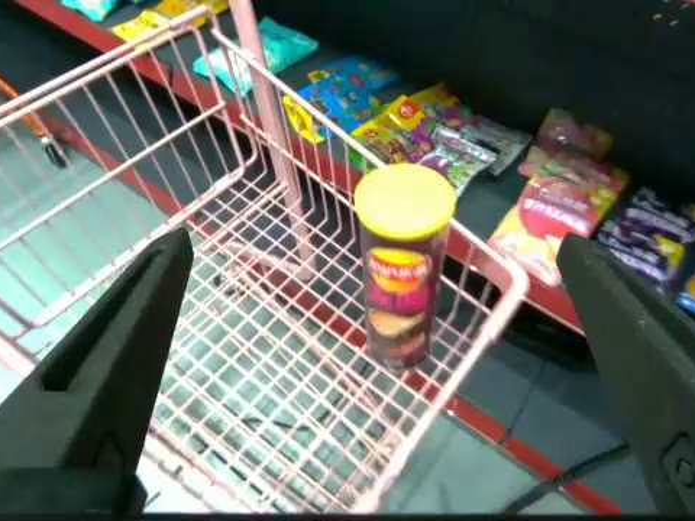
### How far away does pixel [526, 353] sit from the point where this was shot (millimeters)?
~991mm

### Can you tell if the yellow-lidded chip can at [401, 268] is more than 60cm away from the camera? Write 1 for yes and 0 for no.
0

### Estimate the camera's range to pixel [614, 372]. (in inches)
~3.9in

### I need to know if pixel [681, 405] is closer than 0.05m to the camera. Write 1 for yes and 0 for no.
0

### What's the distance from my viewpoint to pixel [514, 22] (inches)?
~28.6in

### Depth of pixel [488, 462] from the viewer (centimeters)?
~98.8cm

